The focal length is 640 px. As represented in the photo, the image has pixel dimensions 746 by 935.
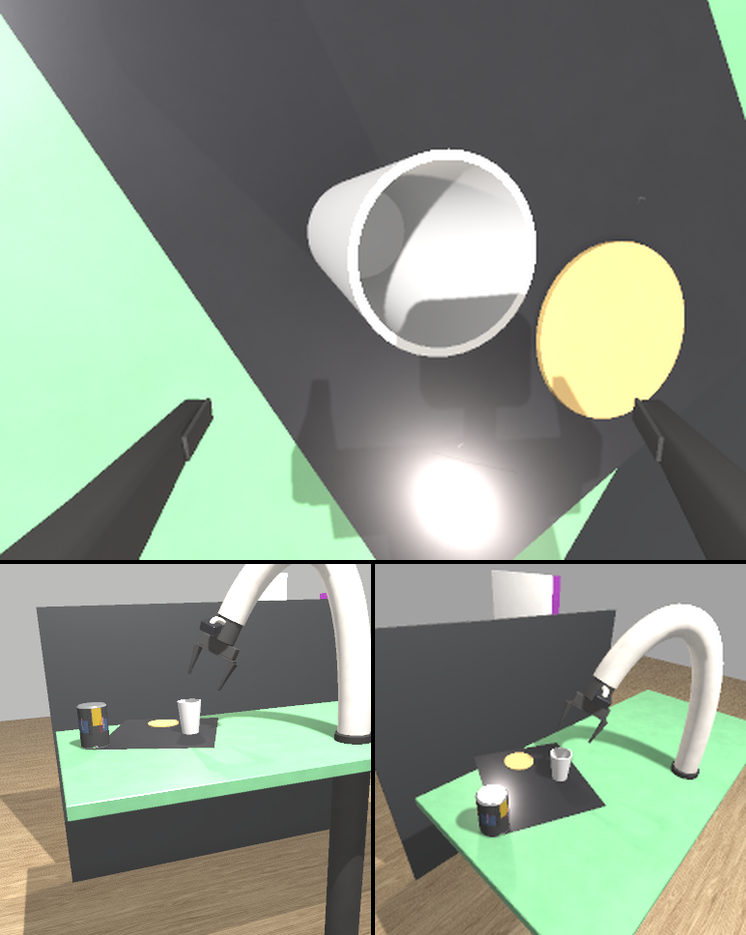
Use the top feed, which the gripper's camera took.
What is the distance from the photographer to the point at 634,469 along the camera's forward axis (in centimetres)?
70.9

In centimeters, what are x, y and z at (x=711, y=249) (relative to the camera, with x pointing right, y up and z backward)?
(19.8, 1.8, -36.0)

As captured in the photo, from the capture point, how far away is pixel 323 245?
236mm

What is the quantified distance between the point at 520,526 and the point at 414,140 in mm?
213

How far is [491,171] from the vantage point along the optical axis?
0.20m

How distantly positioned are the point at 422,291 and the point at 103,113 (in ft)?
0.45

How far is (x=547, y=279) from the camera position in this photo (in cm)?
32.4

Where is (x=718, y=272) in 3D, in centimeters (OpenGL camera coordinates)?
(20.5, 0.5, -36.5)

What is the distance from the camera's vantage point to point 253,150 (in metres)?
0.27

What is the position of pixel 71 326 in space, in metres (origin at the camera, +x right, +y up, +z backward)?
(-0.115, -0.018, -0.254)

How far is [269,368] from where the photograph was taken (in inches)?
11.11

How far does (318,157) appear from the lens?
27.5cm

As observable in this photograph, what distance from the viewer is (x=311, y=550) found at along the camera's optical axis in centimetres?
30.3

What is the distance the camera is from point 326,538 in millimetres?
304
